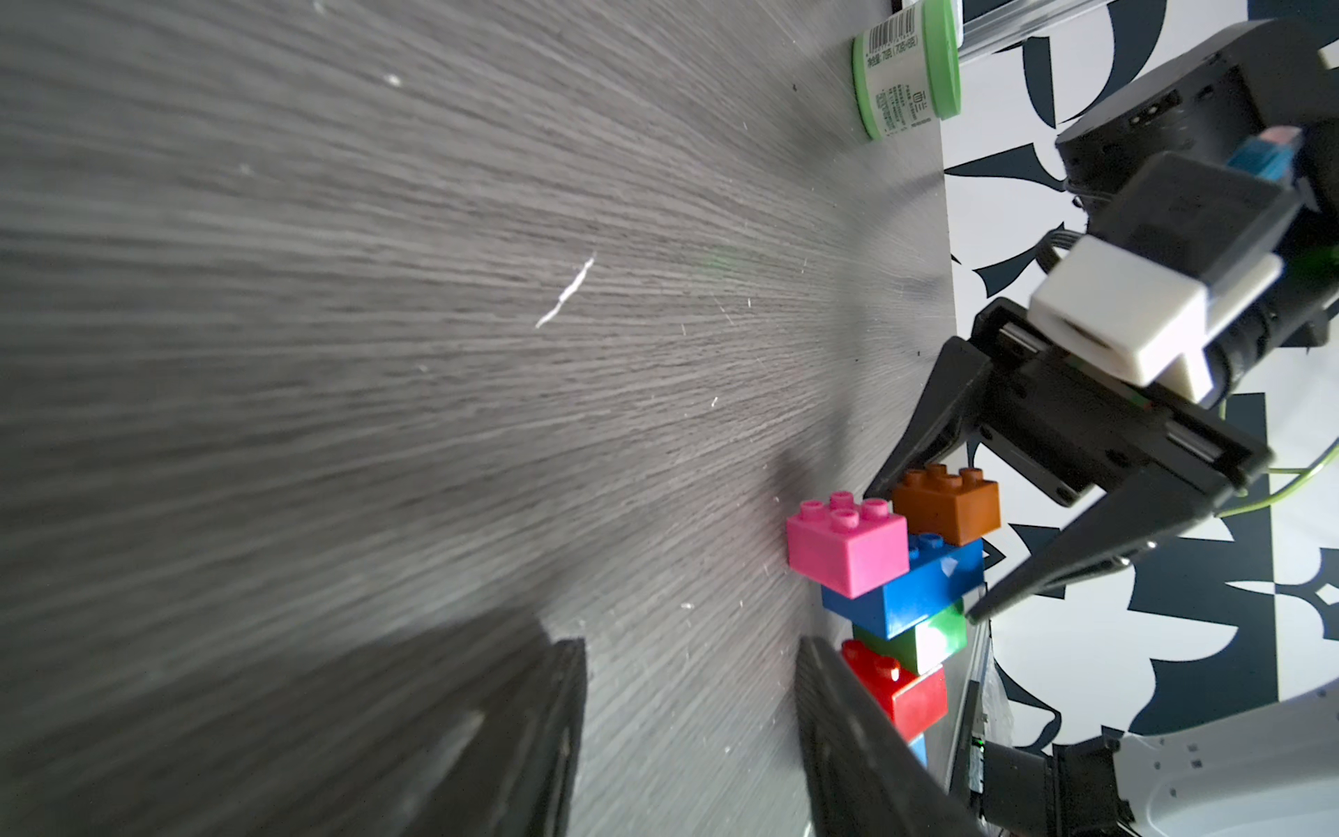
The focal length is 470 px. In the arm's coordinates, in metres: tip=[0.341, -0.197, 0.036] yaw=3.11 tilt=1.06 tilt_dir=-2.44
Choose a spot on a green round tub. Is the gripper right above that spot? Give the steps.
Green round tub: at (905, 68)
Spot straight below the gripper: (612, 652)
Offset right in the picture: about 0.196 m
Offset up in the picture: about 0.264 m
Picture right, in the arm's axes = (cos(yaw), sin(yaw)) = (cos(3.11), sin(3.11)) = (-1.000, 0.032)
Picture up, in the arm's axes = (-sin(yaw), cos(yaw)) = (-0.032, -1.000)
Move = offset right * picture right + offset up * picture up = 0.196 * (-1.000, 0.032) + 0.264 * (-0.032, -1.000) = (-0.204, -0.258) m
New position = tip + move = (0.341, -0.197) + (-0.204, -0.258) = (0.137, -0.455) m
Distance to move = sqrt((-0.204)^2 + (-0.258)^2) = 0.329 m
Lined up (within 0.02 m)? 0.329 >= 0.02, so no
